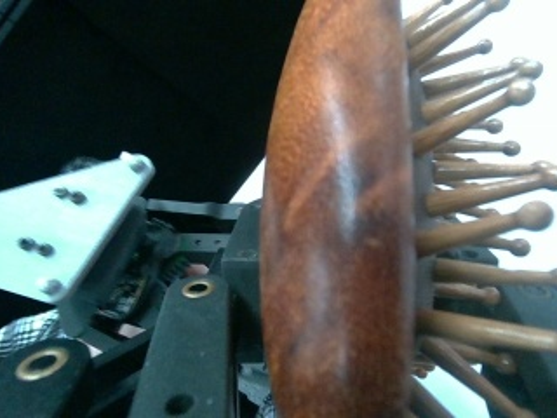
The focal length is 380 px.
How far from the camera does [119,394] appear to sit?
0.216 ft

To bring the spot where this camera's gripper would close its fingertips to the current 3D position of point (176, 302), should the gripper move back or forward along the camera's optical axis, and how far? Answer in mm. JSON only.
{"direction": "back", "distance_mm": 37}

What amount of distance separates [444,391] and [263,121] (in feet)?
3.661

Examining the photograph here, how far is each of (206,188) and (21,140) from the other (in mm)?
508

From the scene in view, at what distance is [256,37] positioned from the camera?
3.656 feet

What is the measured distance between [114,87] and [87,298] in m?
1.014

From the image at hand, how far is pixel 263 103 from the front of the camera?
4.001 feet

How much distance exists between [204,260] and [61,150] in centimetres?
104.6

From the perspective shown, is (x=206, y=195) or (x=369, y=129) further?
(x=206, y=195)

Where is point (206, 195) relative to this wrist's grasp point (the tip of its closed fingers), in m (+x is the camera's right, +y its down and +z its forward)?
(-0.256, -0.052, 1.174)

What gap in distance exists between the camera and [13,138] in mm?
1006

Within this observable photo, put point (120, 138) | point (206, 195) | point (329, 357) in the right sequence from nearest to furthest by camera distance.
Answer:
point (329, 357)
point (120, 138)
point (206, 195)

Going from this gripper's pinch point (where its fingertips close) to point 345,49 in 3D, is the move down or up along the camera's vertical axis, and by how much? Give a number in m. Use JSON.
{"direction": "up", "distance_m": 0.032}

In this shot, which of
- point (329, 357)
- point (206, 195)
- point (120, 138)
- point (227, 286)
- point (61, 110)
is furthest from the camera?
point (206, 195)

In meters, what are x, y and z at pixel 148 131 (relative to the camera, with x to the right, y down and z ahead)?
(-0.375, -0.225, 1.127)

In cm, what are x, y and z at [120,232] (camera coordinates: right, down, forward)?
(-6.5, 1.0, 16.2)

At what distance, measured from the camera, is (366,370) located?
50mm

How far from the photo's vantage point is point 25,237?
0.442 feet

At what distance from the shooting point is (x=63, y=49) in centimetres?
95.8

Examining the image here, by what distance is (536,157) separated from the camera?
0.243 metres

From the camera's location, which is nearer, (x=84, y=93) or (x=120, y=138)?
(x=84, y=93)

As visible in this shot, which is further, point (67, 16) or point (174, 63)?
point (174, 63)

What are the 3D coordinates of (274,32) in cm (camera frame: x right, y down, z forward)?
(-1.1, -52.6, 112.6)

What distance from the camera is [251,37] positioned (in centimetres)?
110.9

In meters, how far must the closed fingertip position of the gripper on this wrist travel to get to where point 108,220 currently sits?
0.084

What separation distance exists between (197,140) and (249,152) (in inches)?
7.06

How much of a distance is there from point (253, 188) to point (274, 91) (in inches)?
31.54
